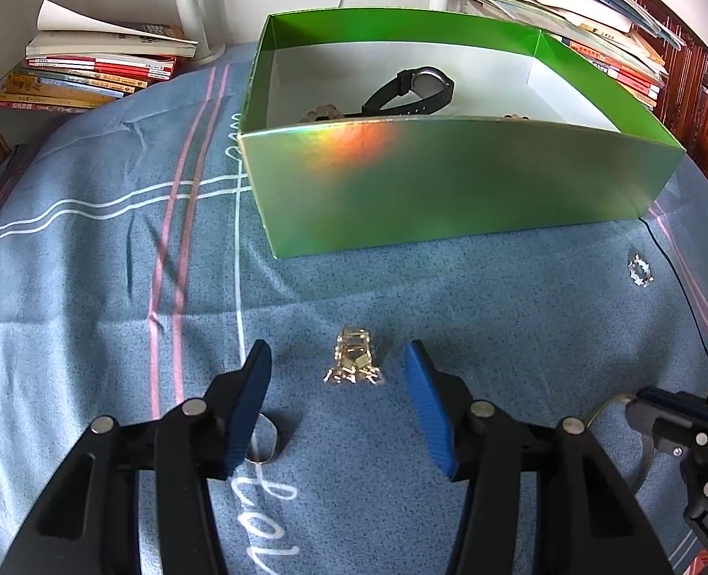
Which is the closer of the two, the blue cloth at x=73, y=299 or the black watch at x=414, y=89?
Options: the blue cloth | the black watch
Answer: the blue cloth
Which is farther from the spot the photo was taken from, the surface at x=342, y=46 or the surface at x=506, y=129?
Options: the surface at x=506, y=129 | the surface at x=342, y=46
Answer: the surface at x=342, y=46
Report the depth value at the green box at x=441, y=183.
Options: 124 mm | 61 mm
Answer: 124 mm
